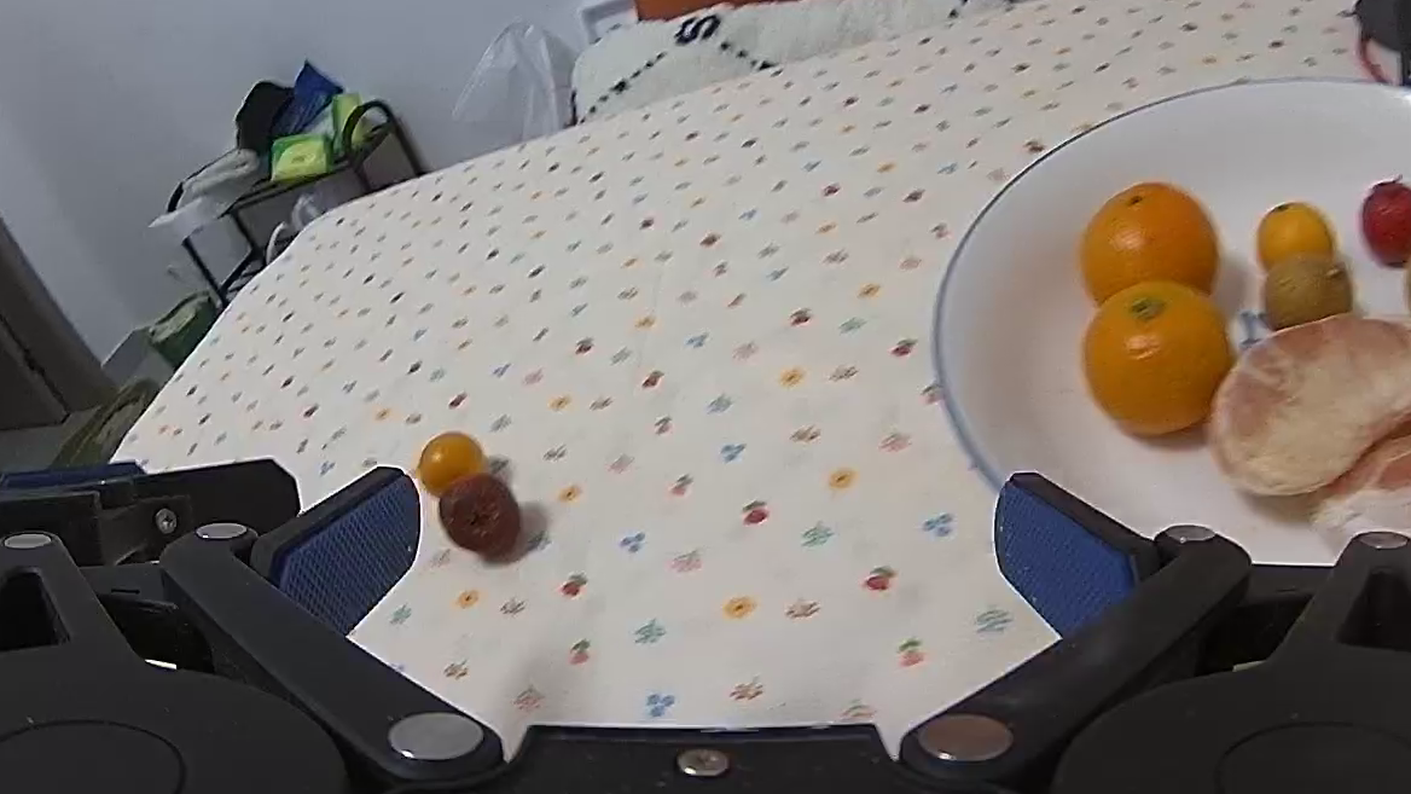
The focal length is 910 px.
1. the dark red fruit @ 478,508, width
3 cm
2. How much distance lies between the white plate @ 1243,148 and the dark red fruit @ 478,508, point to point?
27 cm
